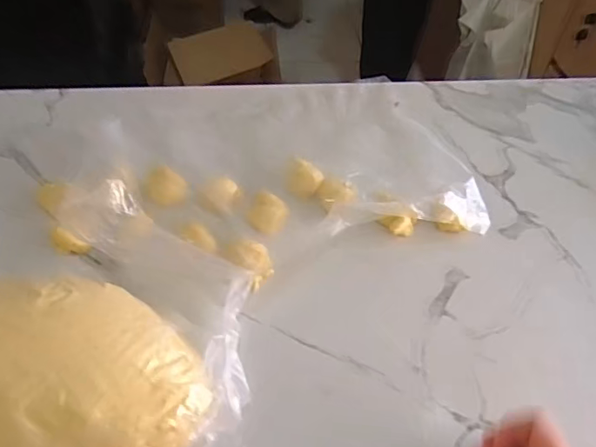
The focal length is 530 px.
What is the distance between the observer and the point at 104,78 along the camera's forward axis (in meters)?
1.399

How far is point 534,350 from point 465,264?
10.3 cm

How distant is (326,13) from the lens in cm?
222.1

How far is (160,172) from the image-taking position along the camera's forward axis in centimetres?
55.5

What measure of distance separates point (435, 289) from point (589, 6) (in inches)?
34.06

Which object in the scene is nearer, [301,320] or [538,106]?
[301,320]

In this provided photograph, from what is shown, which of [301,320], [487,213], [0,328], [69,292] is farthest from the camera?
[487,213]

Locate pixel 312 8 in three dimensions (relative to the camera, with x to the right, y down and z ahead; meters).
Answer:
(0.063, -0.911, 2.223)

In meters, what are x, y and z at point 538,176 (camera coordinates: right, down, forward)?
(0.282, -0.056, 0.609)

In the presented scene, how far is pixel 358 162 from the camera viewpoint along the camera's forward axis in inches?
23.59

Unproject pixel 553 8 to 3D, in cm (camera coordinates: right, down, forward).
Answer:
(57.4, -48.3, 116.0)

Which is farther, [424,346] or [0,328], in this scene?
[424,346]

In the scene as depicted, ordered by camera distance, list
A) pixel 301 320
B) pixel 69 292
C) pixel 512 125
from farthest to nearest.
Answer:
1. pixel 512 125
2. pixel 301 320
3. pixel 69 292

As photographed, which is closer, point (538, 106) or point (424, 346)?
point (424, 346)

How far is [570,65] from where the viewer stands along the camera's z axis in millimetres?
1085

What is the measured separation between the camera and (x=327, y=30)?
217.1 cm

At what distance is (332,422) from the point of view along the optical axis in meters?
0.425

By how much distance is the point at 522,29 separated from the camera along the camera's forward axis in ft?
4.047

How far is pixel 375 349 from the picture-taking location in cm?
47.1

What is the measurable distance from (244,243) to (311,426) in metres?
0.175

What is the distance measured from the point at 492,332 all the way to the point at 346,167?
0.767 ft

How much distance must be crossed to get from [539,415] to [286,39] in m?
1.924

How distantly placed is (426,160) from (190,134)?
0.900ft
